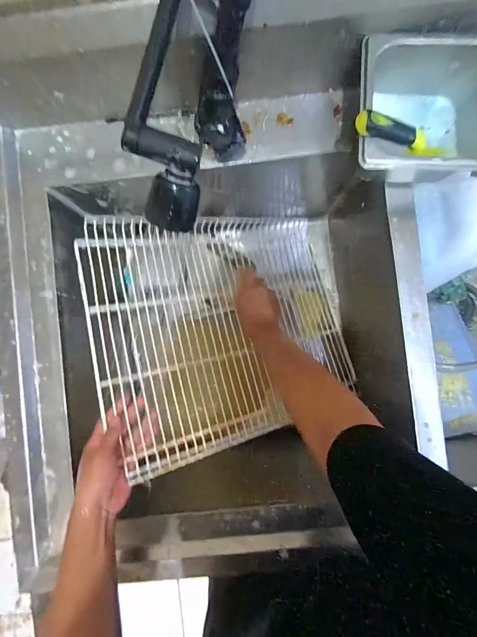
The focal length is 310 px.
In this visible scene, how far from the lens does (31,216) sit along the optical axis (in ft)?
1.488

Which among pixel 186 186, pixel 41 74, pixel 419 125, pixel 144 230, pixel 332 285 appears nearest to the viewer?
pixel 186 186

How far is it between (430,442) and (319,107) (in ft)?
1.648

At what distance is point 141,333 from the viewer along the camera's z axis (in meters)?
0.507

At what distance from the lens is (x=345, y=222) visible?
68.6 cm

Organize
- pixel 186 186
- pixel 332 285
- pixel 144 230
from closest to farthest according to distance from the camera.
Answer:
pixel 186 186, pixel 144 230, pixel 332 285

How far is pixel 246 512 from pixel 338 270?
52.9 centimetres

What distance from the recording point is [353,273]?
699 millimetres

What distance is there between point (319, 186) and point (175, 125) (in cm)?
37.8

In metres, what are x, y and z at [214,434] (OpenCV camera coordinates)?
(-0.039, 0.187, 0.504)

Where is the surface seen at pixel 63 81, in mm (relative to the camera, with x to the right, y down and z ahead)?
(-221, -299, 386)

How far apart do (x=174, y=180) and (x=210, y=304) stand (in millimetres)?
302

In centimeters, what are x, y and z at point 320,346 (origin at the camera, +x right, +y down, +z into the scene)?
(16.8, 5.6, 62.8)

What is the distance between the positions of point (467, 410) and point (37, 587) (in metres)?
0.776

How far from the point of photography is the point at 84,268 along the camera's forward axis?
494mm

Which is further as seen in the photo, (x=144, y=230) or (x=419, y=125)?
(x=144, y=230)

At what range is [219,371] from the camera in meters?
0.542

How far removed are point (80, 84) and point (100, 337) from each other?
1.113ft

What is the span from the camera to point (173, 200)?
0.296 meters

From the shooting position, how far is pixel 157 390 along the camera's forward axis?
1.611ft

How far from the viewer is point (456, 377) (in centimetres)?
63.4

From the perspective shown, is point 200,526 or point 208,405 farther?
point 208,405

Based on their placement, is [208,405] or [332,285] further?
[332,285]
